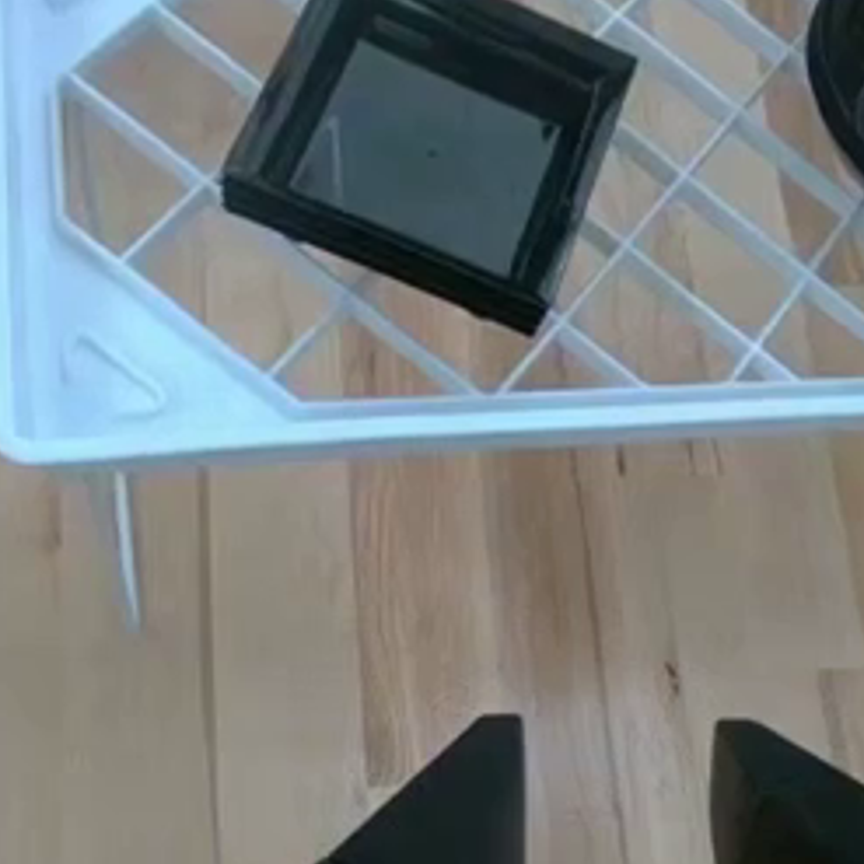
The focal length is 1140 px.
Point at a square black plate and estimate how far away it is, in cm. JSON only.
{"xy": [435, 110], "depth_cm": 21.7}
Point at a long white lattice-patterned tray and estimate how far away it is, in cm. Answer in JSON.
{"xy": [134, 369], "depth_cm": 20.8}
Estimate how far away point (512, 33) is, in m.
0.22
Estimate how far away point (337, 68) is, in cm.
21.3
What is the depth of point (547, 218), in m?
0.22
